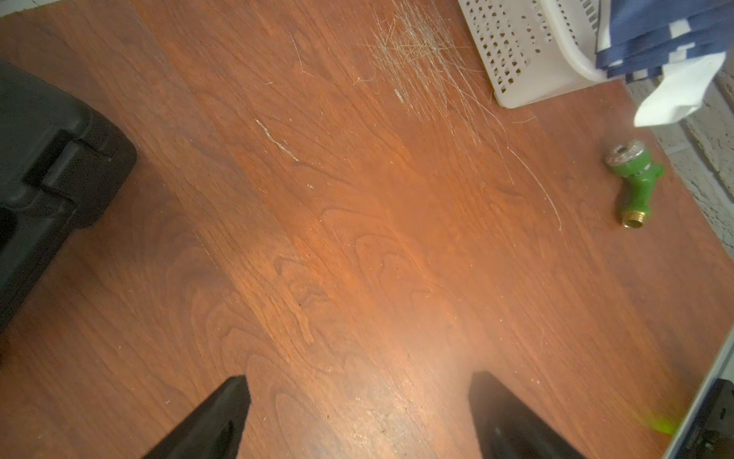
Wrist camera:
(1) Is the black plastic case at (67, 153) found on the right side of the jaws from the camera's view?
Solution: No.
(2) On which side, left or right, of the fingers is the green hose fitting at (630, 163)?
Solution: right
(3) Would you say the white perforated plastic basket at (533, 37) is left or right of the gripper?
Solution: right
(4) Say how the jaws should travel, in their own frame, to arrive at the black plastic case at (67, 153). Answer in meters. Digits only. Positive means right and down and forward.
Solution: (-0.180, -0.058, 0.097)
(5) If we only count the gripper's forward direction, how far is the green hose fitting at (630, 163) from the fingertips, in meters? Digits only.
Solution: 0.263
